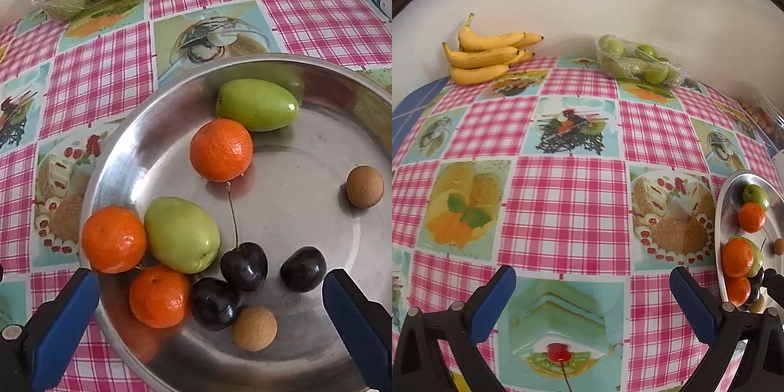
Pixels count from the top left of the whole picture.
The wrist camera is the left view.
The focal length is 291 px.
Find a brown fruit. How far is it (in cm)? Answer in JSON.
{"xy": [254, 329], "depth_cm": 14.3}
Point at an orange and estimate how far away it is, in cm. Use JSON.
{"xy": [159, 295], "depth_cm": 14.9}
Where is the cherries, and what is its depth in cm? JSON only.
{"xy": [244, 266], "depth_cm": 15.5}
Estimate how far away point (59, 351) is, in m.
0.071
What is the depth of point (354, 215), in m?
0.174
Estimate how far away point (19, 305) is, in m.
0.190
